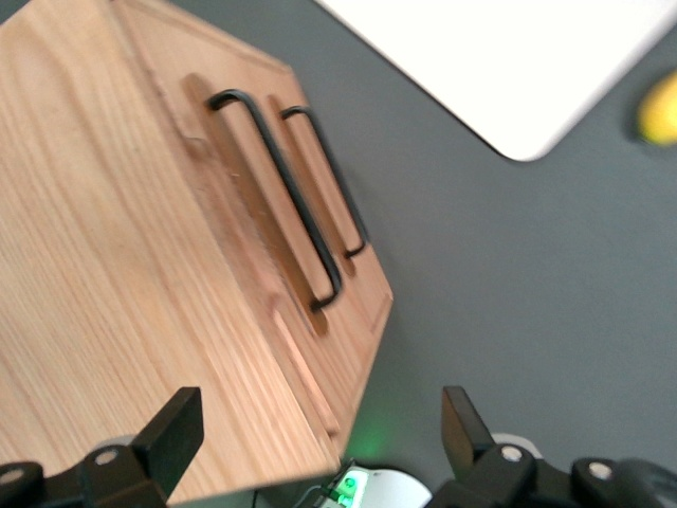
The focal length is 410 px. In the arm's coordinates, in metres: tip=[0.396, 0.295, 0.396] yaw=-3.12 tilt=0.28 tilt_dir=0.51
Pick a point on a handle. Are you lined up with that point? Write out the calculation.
Handle: pixel (224, 97)
Going straight down, the gripper lands at: (413, 216)
Error right in the picture ≈ -0.101 m
Error up in the picture ≈ 0.125 m
Picture right, in the arm's axes = (cos(yaw), sin(yaw)) = (cos(-3.12), sin(-3.12)) = (-1.000, -0.022)
Picture up, in the arm's axes = (-sin(yaw), cos(yaw)) = (0.022, -1.000)
Move = error right × picture right + error up × picture up = -0.101 × (-1.000, -0.022) + 0.125 × (0.022, -1.000) = (0.104, -0.123) m
Goal = tip + move = (0.396, 0.295) + (0.104, -0.123) = (0.500, 0.172) m
Length of the move = √(0.104² + (-0.123)²) = 0.161 m
Lined up (within 0.02 m)? 0.161 ≥ 0.02, so no
